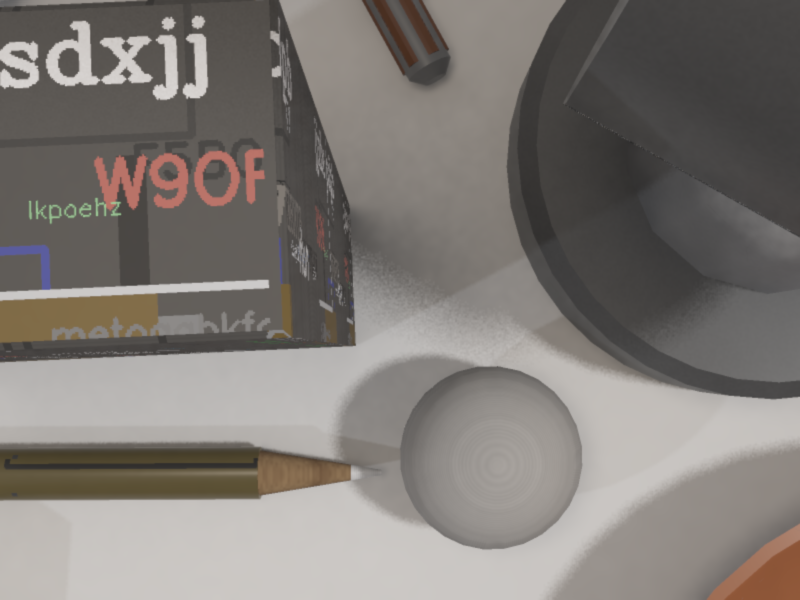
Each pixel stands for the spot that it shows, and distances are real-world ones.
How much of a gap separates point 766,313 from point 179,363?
5.65 inches

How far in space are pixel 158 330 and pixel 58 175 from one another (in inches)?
0.75

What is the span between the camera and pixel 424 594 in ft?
0.982

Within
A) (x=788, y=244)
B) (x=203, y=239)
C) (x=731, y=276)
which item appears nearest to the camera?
(x=203, y=239)

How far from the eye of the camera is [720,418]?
30.1 centimetres

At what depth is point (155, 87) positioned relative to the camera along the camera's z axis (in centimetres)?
12.3

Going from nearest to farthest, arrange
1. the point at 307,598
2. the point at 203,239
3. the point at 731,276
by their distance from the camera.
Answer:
the point at 203,239, the point at 731,276, the point at 307,598

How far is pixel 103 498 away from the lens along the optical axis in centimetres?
29.1

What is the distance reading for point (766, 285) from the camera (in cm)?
25.5

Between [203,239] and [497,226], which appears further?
[497,226]

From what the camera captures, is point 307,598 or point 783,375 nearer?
point 783,375

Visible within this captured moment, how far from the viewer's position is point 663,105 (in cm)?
14.2

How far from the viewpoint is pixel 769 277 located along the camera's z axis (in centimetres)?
24.3

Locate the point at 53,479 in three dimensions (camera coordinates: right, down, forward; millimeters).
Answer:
(-84, 44, 288)

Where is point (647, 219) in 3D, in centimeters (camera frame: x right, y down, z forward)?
(5.6, -1.8, 26.8)

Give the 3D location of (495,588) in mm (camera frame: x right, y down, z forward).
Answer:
(24, 73, 299)

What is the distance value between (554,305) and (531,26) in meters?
0.072

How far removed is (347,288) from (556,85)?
66 mm

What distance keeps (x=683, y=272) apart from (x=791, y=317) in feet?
0.086

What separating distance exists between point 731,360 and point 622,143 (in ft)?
0.180

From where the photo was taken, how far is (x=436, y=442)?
263mm

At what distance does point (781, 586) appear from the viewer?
281 mm
